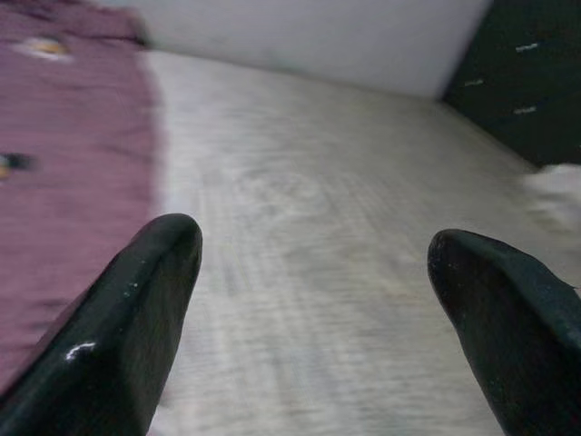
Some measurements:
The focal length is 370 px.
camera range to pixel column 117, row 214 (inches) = 21.0
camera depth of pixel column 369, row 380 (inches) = 18.4
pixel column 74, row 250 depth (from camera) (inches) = 17.9
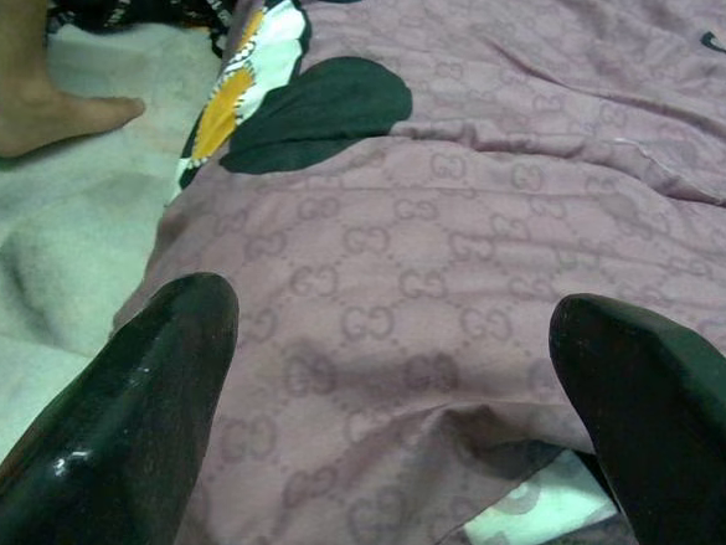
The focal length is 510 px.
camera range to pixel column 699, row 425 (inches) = 2.4
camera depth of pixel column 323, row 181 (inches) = 8.3
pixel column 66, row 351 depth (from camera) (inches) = 24.2
